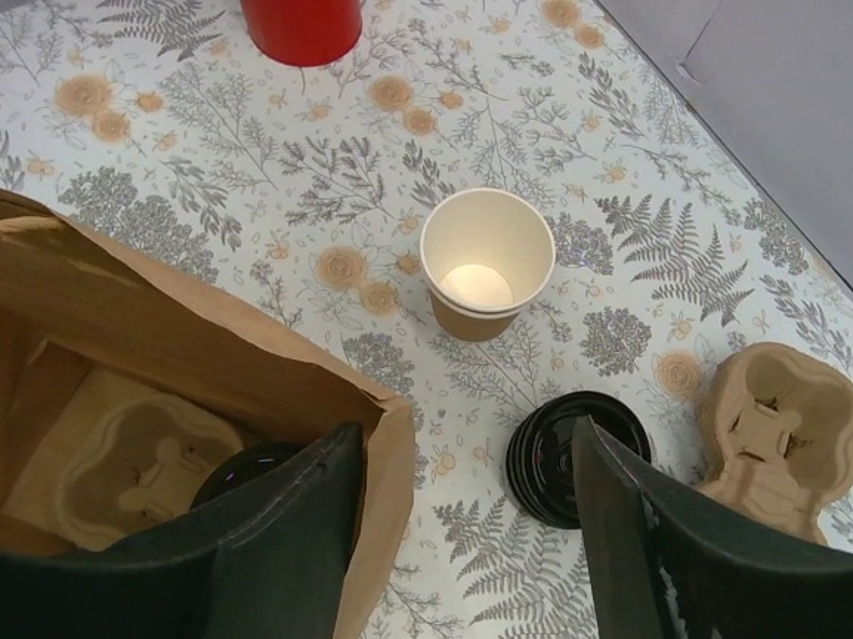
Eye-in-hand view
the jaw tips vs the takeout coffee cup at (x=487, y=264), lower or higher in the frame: lower
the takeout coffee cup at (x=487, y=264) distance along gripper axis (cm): 27.3
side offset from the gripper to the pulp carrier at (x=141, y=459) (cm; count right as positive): -22.8
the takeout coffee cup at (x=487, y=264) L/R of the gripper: right
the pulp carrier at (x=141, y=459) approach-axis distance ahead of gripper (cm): 12.2
